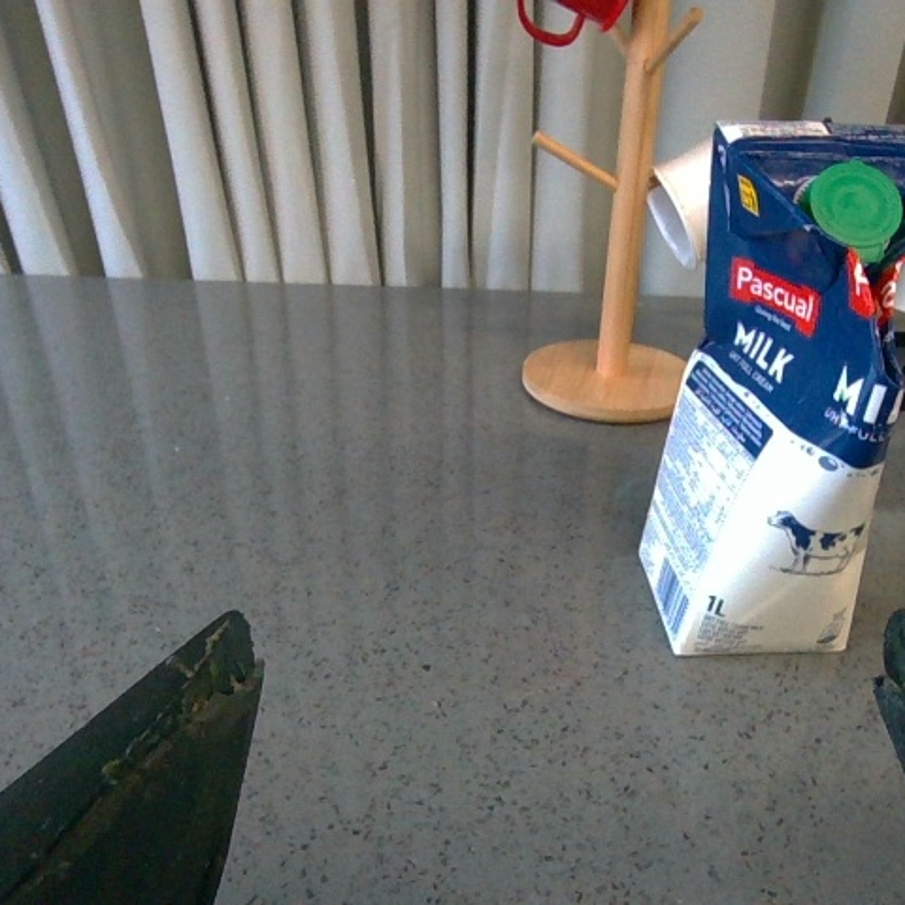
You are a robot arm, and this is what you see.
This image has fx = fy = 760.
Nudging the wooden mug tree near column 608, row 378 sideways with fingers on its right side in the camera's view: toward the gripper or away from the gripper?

toward the gripper

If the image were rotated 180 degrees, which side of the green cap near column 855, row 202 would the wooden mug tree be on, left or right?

right

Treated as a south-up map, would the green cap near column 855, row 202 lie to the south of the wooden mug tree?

yes

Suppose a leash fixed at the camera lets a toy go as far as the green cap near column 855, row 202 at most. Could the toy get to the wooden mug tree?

no

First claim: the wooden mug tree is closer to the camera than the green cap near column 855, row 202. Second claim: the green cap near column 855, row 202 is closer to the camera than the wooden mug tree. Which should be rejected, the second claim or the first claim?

the first claim

